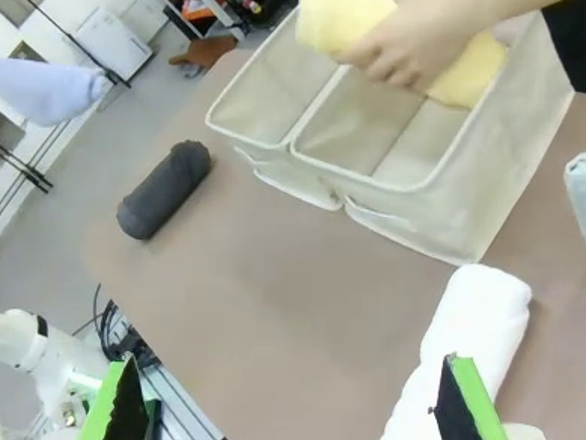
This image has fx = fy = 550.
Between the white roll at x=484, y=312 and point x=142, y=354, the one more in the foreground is the white roll at x=484, y=312.
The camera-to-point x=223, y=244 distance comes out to 0.854 metres.
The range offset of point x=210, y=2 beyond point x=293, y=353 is 2.556 metres.
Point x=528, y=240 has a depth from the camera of 0.556 metres.
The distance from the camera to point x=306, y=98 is 0.919 metres.
